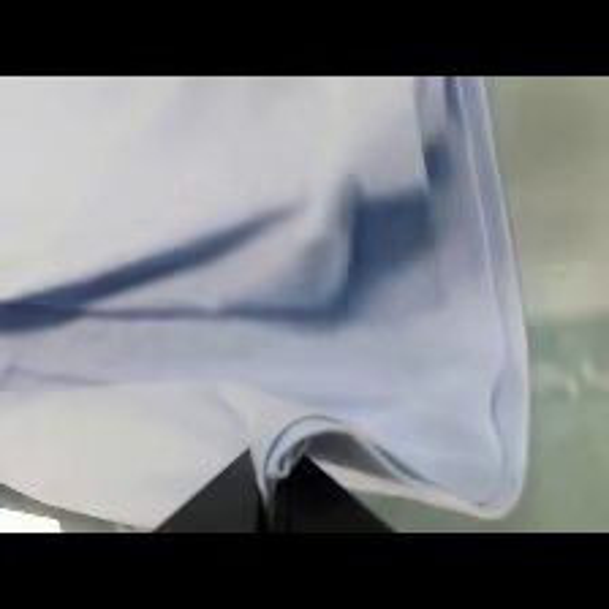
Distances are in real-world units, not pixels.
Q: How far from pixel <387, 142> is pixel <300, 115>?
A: Just about 3.8 centimetres.
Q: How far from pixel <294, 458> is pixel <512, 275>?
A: Just about 9.4 centimetres.
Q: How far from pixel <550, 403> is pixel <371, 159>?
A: Just about 10.3 centimetres.
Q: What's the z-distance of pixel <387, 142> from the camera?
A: It's 21.6 centimetres away.
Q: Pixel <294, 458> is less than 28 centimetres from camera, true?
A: Yep.
